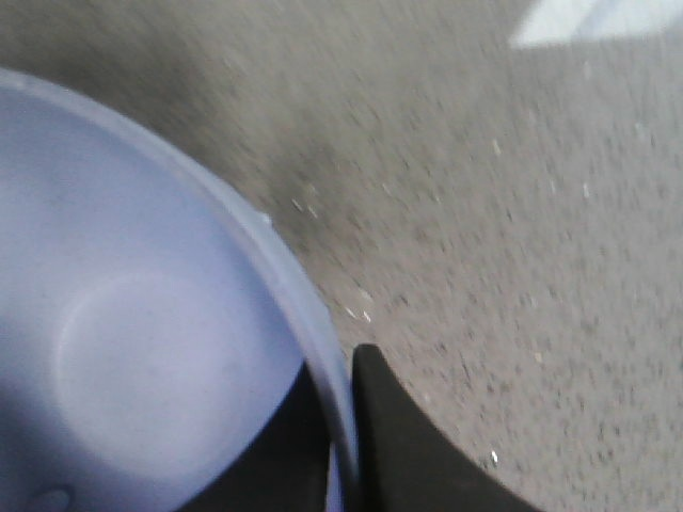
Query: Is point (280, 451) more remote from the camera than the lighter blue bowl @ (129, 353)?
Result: no
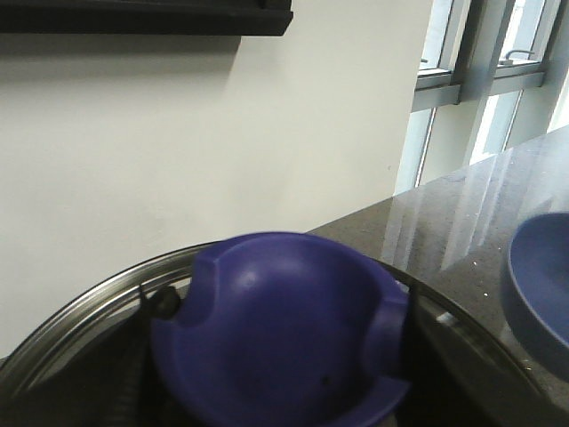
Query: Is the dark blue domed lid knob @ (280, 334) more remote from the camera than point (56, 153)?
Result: no
